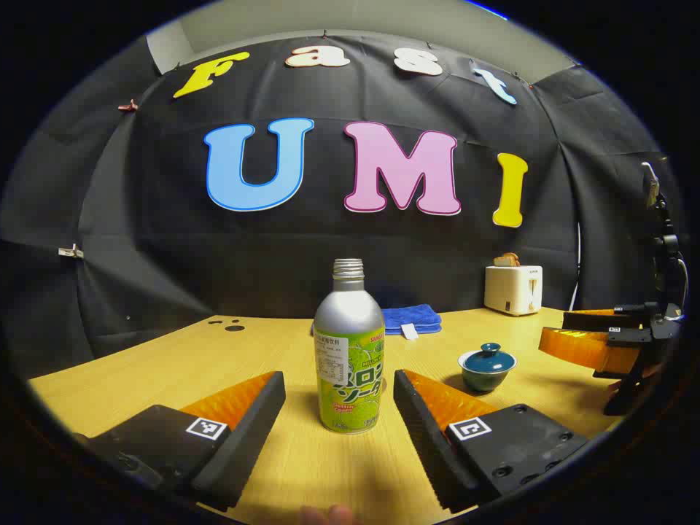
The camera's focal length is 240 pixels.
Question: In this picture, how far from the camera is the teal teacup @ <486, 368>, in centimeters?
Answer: 22.1 cm

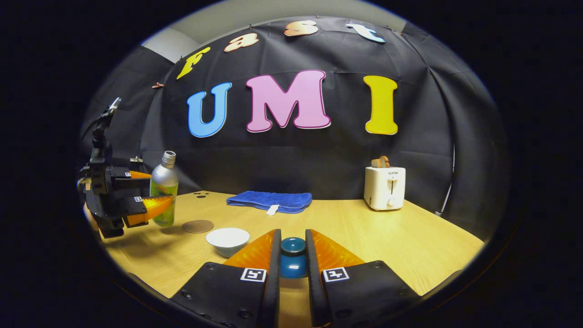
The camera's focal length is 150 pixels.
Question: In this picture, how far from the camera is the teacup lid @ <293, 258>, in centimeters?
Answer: 9.9 cm

